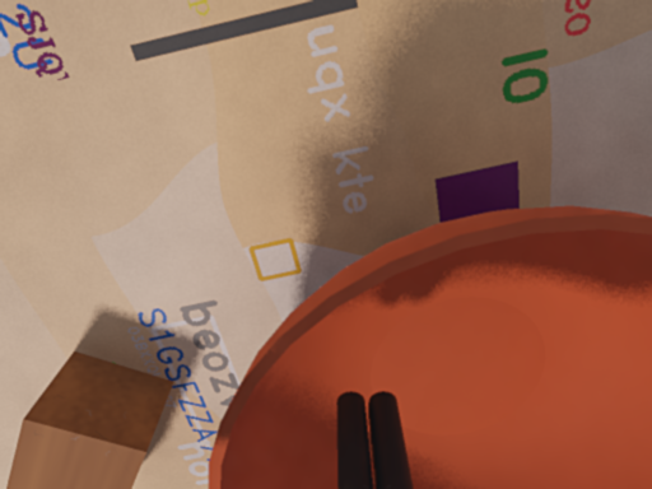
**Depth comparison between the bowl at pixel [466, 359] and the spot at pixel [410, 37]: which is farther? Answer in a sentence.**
Checking the bowl at pixel [466, 359] against the spot at pixel [410, 37], the farther from the camera turns out to be the bowl at pixel [466, 359].

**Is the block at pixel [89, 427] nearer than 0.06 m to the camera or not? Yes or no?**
No

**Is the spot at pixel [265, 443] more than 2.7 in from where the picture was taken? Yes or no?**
Yes

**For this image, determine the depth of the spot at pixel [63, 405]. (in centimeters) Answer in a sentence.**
The estimated depth of the spot at pixel [63, 405] from the camera is 13.4 cm.

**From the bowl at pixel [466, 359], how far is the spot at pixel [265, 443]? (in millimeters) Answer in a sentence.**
The Euclidean distance from the bowl at pixel [466, 359] to the spot at pixel [265, 443] measures 74 mm.

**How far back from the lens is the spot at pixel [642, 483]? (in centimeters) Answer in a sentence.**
The depth of the spot at pixel [642, 483] is 15.0 cm.

